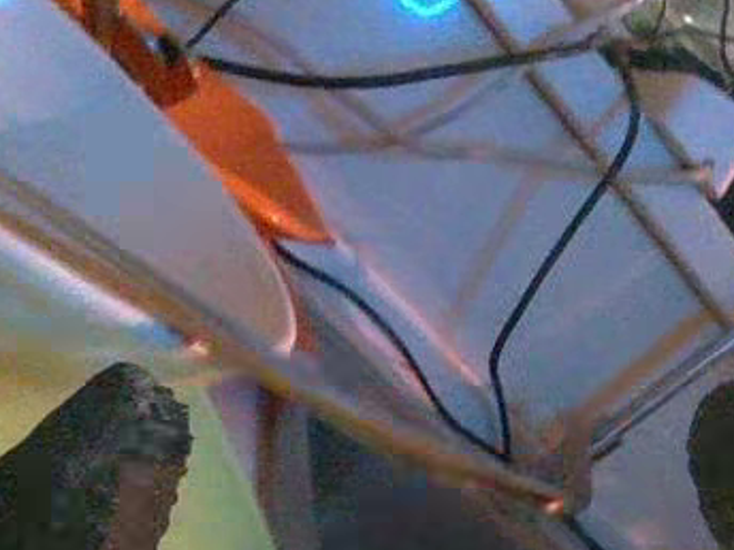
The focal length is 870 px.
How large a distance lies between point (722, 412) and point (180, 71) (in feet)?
0.659

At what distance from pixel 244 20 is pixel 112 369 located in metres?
0.432

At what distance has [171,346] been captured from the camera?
12.2cm

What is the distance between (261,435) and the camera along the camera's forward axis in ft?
1.092

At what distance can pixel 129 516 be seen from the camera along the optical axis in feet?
0.257

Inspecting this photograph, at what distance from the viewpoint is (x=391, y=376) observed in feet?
1.823

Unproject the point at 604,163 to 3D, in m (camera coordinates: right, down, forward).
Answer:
(0.153, -0.071, 0.565)

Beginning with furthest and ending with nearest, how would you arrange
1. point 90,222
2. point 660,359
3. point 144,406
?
1. point 660,359
2. point 90,222
3. point 144,406

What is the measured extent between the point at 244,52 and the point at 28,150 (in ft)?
0.982

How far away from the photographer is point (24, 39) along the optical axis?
222 millimetres

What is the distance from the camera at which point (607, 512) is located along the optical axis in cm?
66.5

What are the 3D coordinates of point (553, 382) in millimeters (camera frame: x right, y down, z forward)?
(135, 80, 624)

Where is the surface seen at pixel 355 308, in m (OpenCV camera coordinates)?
(-0.009, 0.024, 0.578)

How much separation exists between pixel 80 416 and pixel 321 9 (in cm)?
45.3

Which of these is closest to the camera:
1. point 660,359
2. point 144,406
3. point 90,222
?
point 144,406

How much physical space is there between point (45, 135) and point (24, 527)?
0.171m

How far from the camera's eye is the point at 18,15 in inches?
8.76

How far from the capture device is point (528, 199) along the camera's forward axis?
0.583 m

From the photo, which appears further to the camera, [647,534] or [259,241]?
[647,534]

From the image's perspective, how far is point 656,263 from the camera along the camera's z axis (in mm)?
602

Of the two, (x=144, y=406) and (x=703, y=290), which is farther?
(x=703, y=290)

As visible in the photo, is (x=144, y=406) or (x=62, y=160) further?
(x=62, y=160)

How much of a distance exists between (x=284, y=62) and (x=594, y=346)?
0.295 m
